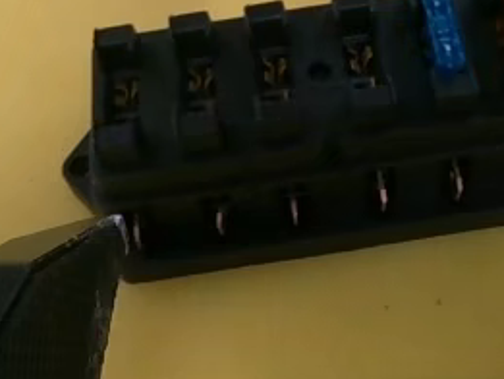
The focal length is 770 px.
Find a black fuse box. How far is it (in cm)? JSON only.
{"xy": [269, 134], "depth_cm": 13.5}
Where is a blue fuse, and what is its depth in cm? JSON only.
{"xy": [447, 45], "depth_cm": 13.9}
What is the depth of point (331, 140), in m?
0.136
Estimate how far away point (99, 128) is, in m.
0.137
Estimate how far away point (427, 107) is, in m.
0.137
